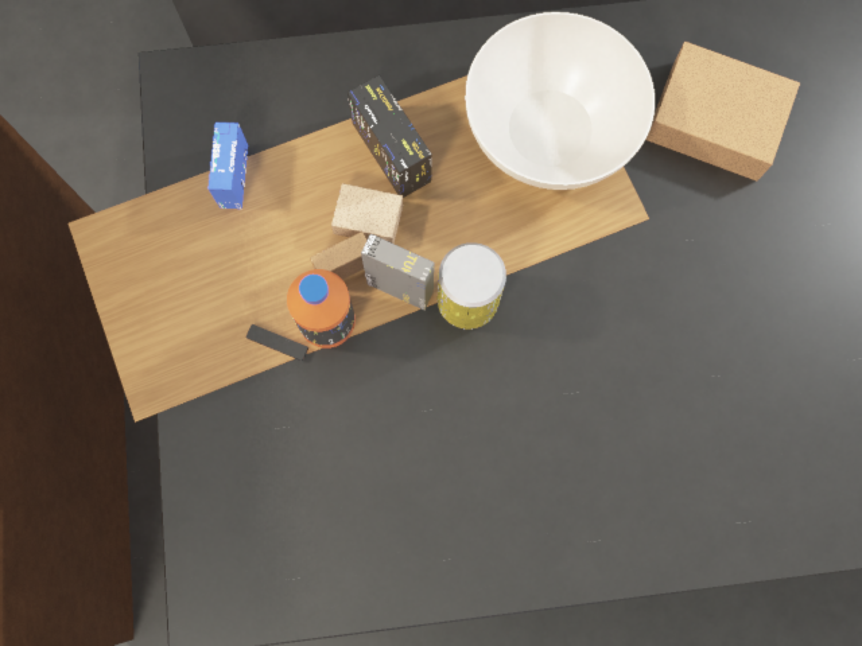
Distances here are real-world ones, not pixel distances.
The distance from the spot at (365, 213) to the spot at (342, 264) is 7.7 cm.
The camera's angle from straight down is 14 degrees.
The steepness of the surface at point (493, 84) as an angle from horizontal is 49 degrees.
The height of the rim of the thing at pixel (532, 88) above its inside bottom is 8.4 cm.
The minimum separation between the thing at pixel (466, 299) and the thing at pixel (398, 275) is 0.6 cm.
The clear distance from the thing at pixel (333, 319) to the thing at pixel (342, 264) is 0.5 cm.
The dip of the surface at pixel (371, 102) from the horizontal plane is 0 degrees.
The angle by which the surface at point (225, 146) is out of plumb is 90 degrees.
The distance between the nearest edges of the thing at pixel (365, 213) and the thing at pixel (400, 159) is 0.7 cm.
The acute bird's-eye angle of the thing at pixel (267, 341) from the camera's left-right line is 22 degrees.
